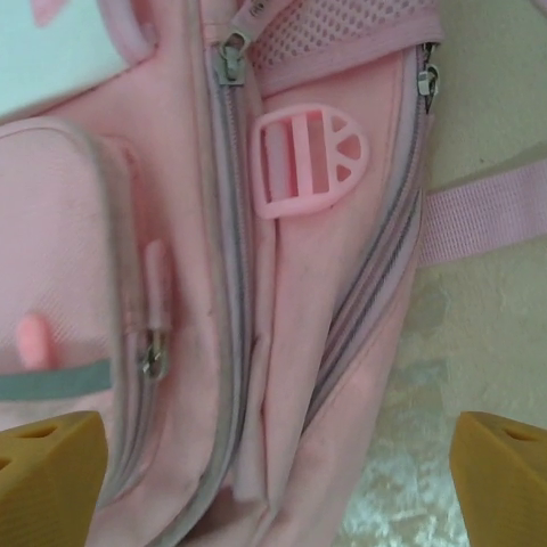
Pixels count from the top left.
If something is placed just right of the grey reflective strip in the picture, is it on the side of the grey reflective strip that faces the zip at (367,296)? Yes.
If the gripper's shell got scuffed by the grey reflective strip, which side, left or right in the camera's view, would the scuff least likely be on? Right.
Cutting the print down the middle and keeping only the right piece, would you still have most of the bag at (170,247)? No.
